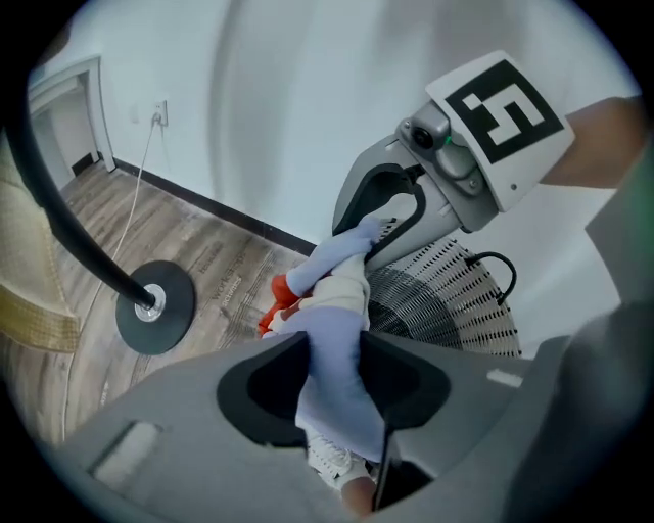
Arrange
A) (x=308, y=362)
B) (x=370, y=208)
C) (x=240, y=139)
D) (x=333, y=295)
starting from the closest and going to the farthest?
(x=308, y=362) → (x=333, y=295) → (x=370, y=208) → (x=240, y=139)

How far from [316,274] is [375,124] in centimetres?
31.5

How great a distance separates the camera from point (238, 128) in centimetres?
28.4

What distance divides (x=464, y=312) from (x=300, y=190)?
52.8 cm

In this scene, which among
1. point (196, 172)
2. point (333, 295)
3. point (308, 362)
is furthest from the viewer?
point (196, 172)

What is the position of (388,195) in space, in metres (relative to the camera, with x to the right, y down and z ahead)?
(0.067, -0.071, 0.163)

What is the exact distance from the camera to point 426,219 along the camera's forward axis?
0.105 m

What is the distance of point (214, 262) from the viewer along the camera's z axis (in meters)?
0.453

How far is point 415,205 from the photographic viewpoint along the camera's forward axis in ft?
1.131

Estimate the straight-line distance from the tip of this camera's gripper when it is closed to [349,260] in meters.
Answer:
0.057

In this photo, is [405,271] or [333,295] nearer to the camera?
[333,295]

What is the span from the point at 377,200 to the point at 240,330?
47.4 centimetres

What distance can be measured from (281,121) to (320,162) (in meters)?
0.132

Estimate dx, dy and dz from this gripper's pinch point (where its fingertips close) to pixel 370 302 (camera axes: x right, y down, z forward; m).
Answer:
(0.114, 0.085, 0.342)

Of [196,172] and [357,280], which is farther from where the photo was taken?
[196,172]

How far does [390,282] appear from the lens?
381 millimetres

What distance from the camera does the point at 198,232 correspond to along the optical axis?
478mm

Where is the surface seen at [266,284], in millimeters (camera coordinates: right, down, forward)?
(-216, 90, 490)

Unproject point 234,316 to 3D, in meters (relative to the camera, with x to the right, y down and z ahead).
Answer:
(-0.286, 0.175, 0.399)

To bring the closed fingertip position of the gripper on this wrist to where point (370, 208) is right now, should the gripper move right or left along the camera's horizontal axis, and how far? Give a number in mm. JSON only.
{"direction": "right", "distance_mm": 36}

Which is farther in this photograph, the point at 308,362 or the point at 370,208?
the point at 370,208

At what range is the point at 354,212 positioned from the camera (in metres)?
0.149

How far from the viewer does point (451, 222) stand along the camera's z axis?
0.096 metres

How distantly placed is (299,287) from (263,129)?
0.386 m

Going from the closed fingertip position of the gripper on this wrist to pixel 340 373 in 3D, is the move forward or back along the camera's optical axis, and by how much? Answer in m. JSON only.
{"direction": "back", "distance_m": 0.033}

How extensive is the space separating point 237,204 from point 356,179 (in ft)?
1.638

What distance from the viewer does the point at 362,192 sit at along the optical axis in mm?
139
